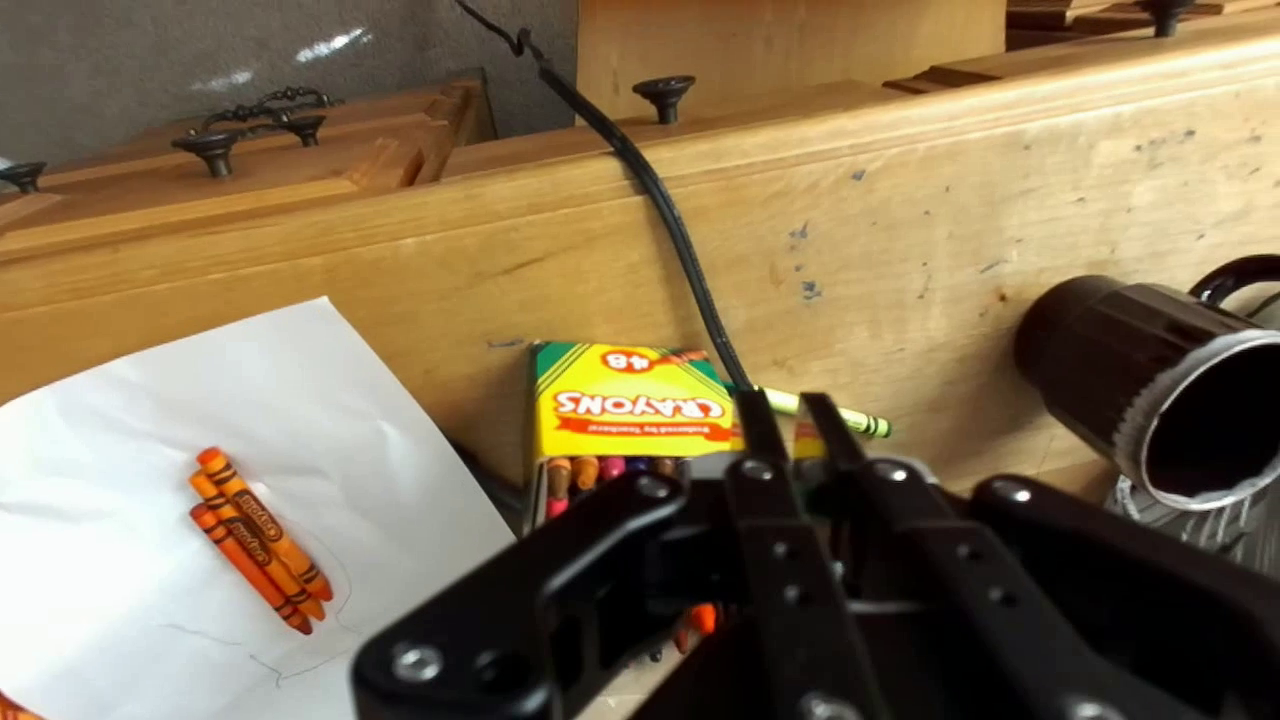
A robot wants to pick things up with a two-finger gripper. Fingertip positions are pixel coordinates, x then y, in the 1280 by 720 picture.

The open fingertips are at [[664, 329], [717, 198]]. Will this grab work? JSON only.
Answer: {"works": false, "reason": "slips"}

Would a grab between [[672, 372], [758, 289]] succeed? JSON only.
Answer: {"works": false, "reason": "blocked"}

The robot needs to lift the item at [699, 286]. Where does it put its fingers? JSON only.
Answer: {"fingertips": [[638, 266], [745, 284]]}

